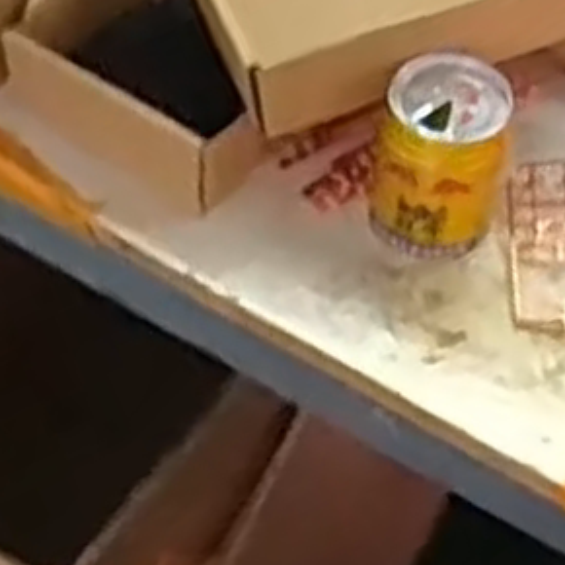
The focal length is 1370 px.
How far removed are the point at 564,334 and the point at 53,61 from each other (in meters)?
0.292

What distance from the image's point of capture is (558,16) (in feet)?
2.283

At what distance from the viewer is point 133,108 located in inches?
27.19

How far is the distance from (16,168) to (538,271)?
0.276 metres

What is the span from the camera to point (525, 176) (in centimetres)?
71.1

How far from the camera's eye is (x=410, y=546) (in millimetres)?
1225

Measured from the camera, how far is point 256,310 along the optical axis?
670 millimetres

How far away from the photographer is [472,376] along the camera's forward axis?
656 millimetres

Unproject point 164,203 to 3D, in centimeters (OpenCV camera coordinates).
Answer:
(-6.0, -4.0, 70.1)

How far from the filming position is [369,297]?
26.64 inches

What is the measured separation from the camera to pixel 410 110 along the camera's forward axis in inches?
25.49

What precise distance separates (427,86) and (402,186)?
0.161 feet

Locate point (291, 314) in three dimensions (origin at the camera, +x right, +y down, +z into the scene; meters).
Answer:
(0.004, 0.015, 0.667)

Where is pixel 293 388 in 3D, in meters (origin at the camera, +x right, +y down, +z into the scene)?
(0.006, 0.055, 0.710)

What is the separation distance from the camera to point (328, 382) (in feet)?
2.242
